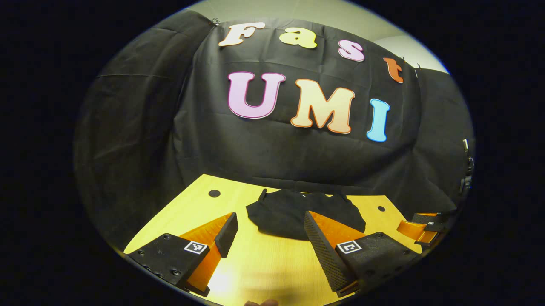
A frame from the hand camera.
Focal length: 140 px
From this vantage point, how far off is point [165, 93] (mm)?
493

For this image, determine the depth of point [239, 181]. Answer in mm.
821

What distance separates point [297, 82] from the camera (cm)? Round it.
57

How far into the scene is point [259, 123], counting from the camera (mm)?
668

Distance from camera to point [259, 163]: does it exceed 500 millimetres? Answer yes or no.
yes

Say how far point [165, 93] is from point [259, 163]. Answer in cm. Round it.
73

